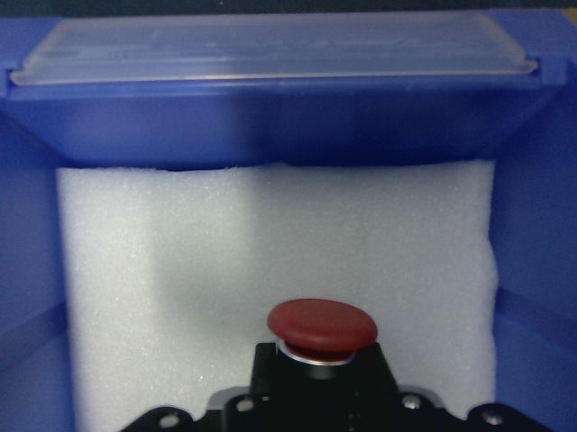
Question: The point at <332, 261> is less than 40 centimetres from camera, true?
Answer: yes

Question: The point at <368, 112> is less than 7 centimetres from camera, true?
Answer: no

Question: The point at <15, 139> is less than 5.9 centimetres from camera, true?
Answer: no

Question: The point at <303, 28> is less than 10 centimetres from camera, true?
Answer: no

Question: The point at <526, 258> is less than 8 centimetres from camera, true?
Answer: no

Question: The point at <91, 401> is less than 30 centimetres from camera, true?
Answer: yes

